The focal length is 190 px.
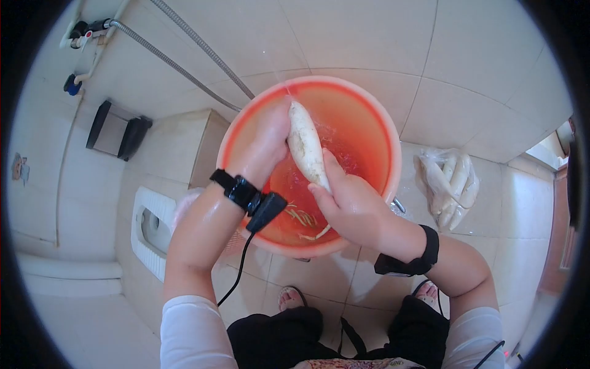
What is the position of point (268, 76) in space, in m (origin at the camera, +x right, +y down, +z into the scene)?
(-0.059, -0.246, 0.377)

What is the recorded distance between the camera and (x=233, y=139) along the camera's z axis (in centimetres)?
37.1

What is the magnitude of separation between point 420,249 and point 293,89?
1.214ft

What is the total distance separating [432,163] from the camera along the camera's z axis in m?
0.45

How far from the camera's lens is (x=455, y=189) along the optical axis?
422 millimetres

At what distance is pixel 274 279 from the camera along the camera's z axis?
25.12 inches

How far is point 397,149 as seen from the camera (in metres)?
0.26

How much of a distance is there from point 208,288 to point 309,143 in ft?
0.84

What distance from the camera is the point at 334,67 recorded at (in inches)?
13.30

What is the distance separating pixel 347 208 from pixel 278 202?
0.349ft

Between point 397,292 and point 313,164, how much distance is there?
554 millimetres

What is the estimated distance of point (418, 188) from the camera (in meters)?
0.55

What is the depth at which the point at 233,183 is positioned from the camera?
0.25m

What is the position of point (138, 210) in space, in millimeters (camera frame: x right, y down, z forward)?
(-828, 137, 738)

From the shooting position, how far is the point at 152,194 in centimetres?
67.9

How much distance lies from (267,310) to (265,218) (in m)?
0.59

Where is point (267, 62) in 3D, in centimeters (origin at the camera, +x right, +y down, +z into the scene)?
(-6.2, -27.7, 36.0)
